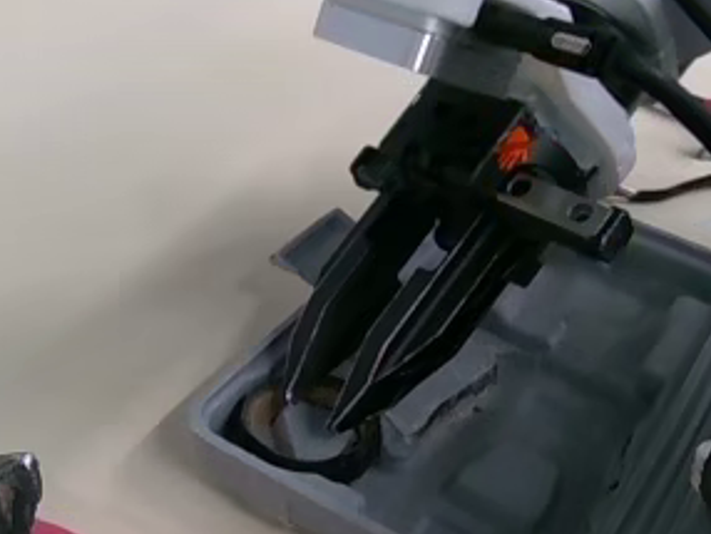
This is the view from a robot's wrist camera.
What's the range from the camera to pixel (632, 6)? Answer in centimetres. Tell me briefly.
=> Looking through the camera, pixel (632, 6) is about 28.0 centimetres away.
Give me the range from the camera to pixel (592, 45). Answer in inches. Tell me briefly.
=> In this image, the depth of pixel (592, 45) is roughly 9.5 inches.
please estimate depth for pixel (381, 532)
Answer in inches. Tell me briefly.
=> The estimated depth of pixel (381, 532) from the camera is 9.7 inches.
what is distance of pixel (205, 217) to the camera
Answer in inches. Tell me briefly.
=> Pixel (205, 217) lies at roughly 15.2 inches from the camera.
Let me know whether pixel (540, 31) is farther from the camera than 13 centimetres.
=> Yes
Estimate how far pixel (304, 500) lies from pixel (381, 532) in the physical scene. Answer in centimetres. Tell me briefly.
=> From pixel (381, 532) to pixel (304, 500) it is 2.4 centimetres.
